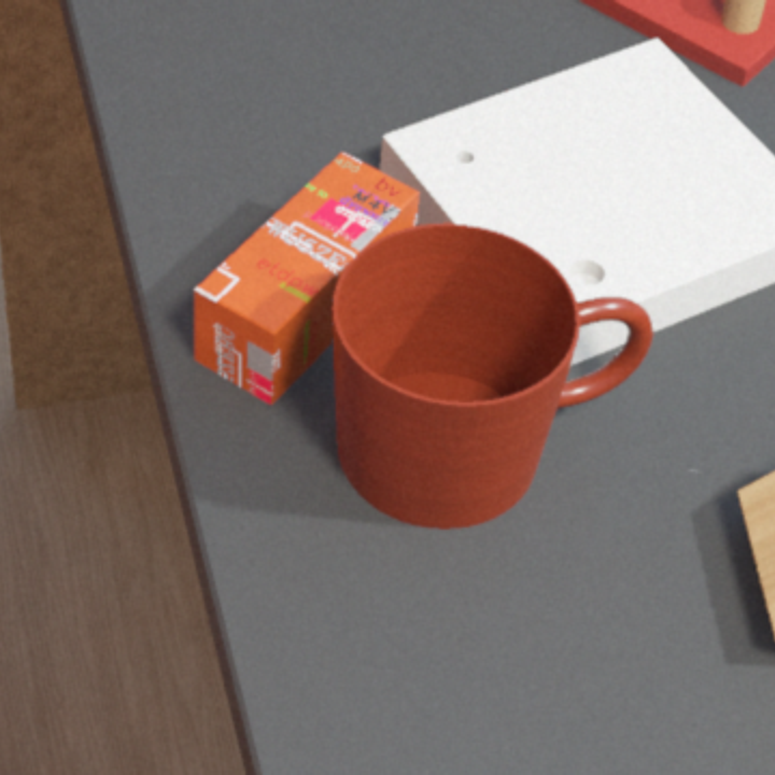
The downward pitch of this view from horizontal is 49°.
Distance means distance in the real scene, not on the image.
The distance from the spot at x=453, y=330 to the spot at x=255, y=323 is 83 mm.
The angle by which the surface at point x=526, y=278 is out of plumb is 4°.
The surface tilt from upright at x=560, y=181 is 90°.
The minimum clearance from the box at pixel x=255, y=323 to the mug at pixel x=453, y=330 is 22 mm.
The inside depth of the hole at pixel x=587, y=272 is 9 mm.
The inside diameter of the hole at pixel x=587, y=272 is 15 mm.
